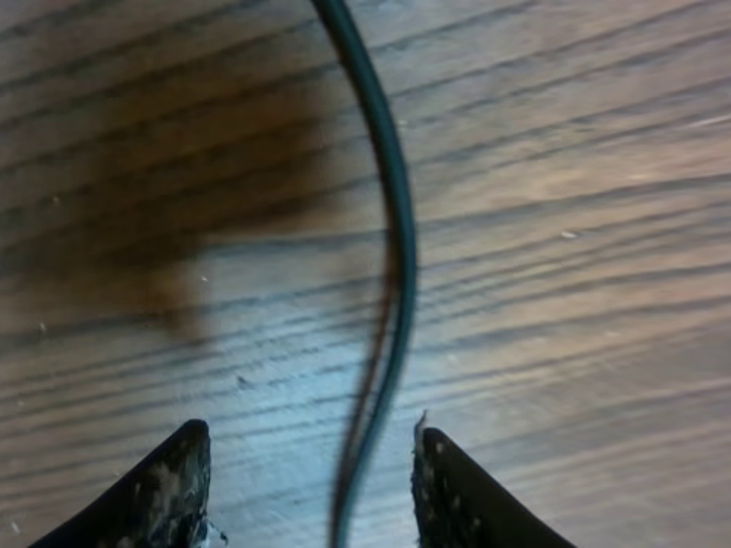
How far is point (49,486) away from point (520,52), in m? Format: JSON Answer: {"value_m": 0.143}
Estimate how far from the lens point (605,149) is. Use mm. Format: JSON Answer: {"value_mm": 109}
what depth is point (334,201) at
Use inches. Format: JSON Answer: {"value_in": 4.0}
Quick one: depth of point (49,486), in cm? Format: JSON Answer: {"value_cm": 11.3}
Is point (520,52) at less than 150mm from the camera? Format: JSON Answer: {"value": true}
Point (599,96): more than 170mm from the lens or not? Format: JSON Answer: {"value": false}
